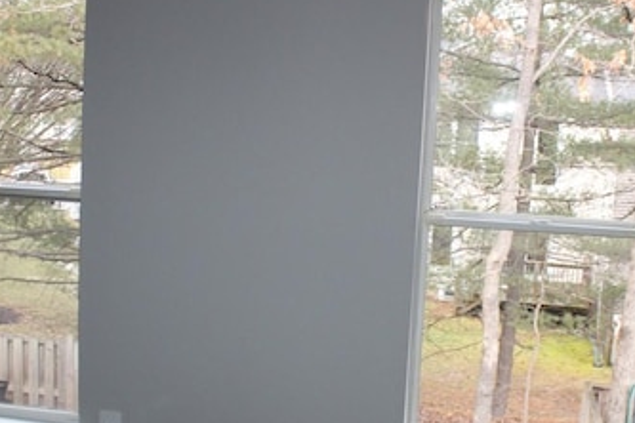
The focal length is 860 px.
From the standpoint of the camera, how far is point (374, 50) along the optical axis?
8.98 feet

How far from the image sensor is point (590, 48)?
273 cm

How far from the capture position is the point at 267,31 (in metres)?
2.80

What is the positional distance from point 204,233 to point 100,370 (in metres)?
0.62

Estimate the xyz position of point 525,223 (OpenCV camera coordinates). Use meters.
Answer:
(0.67, 0.04, 2.75)

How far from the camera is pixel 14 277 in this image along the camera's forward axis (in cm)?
316

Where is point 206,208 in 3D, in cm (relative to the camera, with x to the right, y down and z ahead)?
(-37, -1, 288)

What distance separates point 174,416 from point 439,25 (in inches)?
62.2

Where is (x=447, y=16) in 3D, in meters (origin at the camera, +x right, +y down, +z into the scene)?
(0.42, -0.63, 2.79)

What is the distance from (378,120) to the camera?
9.02 feet

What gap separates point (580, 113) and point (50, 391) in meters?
2.11

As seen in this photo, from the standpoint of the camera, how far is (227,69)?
283 cm

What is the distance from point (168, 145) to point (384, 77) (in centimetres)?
75

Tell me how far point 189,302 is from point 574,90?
144cm

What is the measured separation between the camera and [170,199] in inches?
114

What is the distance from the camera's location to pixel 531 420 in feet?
9.40

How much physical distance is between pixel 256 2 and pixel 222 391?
129 centimetres

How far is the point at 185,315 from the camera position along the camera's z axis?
292cm
